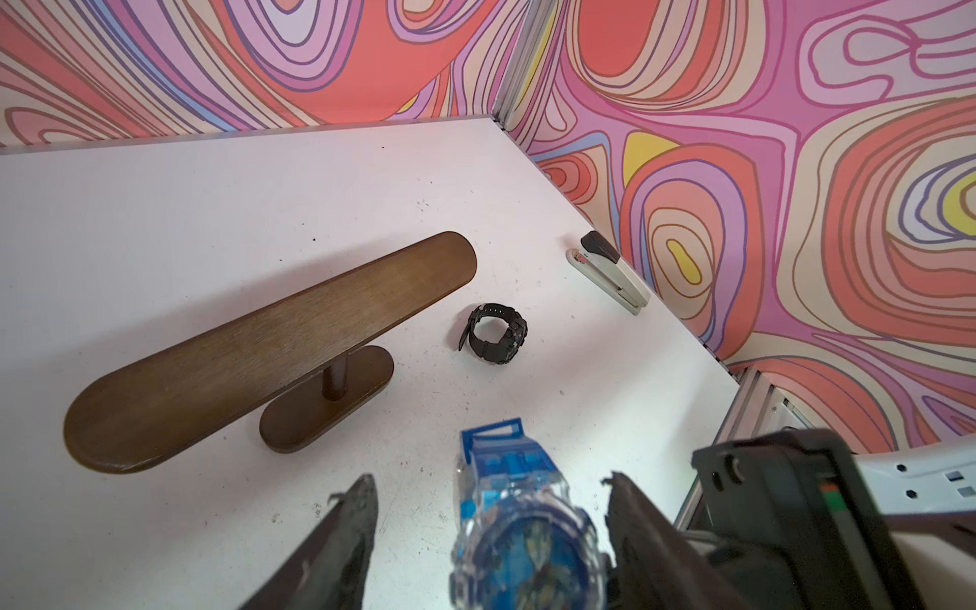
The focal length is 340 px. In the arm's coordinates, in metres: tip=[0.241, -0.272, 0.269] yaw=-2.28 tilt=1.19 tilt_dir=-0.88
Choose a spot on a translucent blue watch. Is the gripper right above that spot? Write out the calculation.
Translucent blue watch: pixel (526, 553)
Going straight down, the gripper lands at: (490, 492)
Offset right in the picture ≈ 0.005 m
Offset up in the picture ≈ -0.014 m
Picture right, in the arm's axes = (cos(yaw), sin(yaw)) = (cos(-2.28), sin(-2.28)) = (-0.651, -0.759)
Picture up, in the arm's axes = (-sin(yaw), cos(yaw)) = (0.759, -0.651)
Move = offset right * picture right + offset up * picture up = 0.005 * (-0.651, -0.759) + (-0.014) * (0.759, -0.651) = (-0.014, 0.005) m
New position = tip + move = (0.241, -0.272) + (-0.014, 0.005) = (0.227, -0.267) m
Distance to move = sqrt((-0.014)^2 + 0.005^2) = 0.015 m
Lined up (within 0.02 m)? 0.015 < 0.02, so yes
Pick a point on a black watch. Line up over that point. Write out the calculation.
Black watch: pixel (499, 352)
Going straight down, the gripper lands at: (490, 492)
Offset right in the picture ≈ 0.104 m
Offset up in the picture ≈ 0.188 m
Picture right, in the arm's axes = (cos(yaw), sin(yaw)) = (cos(-2.28), sin(-2.28)) = (-0.651, -0.759)
Picture up, in the arm's axes = (-sin(yaw), cos(yaw)) = (0.759, -0.651)
Move = offset right * picture right + offset up * picture up = 0.104 * (-0.651, -0.759) + 0.188 * (0.759, -0.651) = (0.075, -0.201) m
New position = tip + move = (0.241, -0.272) + (0.075, -0.201) = (0.316, -0.473) m
Distance to move = sqrt(0.075^2 + (-0.201)^2) = 0.215 m
Lined up before moving (within 0.02 m)? 0.215 >= 0.02, so no
